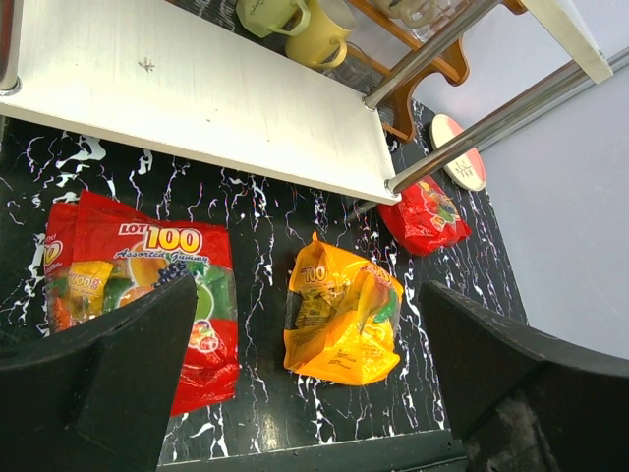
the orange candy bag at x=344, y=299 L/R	Right.
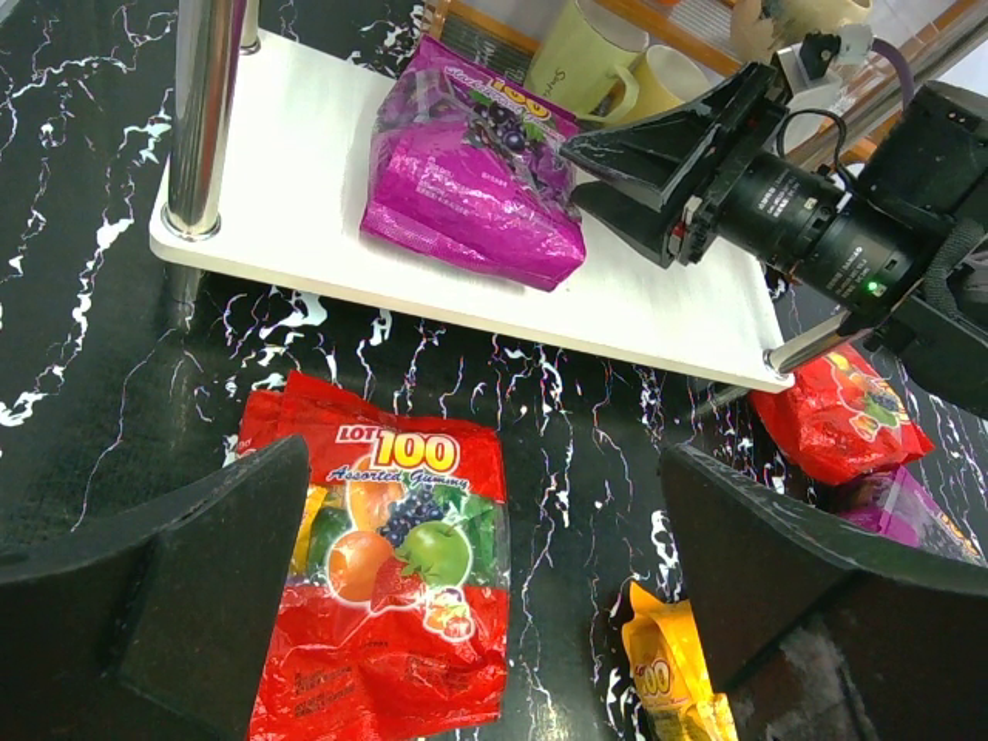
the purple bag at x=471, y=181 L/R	Left.
